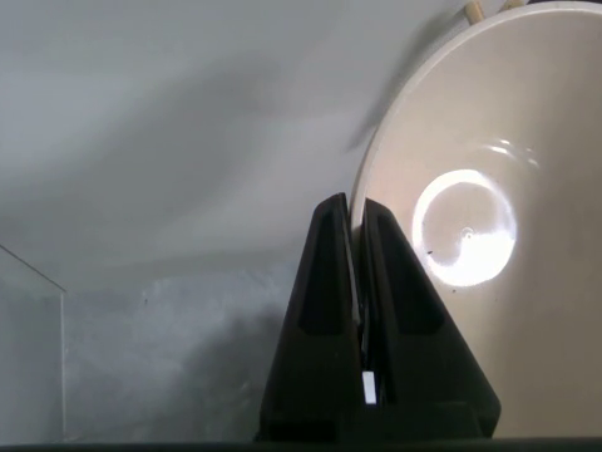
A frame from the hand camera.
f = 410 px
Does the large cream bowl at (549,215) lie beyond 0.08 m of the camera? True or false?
True.
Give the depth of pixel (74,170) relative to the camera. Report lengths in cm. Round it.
It's about 33 cm away.
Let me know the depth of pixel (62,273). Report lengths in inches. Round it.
21 in.
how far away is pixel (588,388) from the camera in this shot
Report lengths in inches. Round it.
That's 6 in.
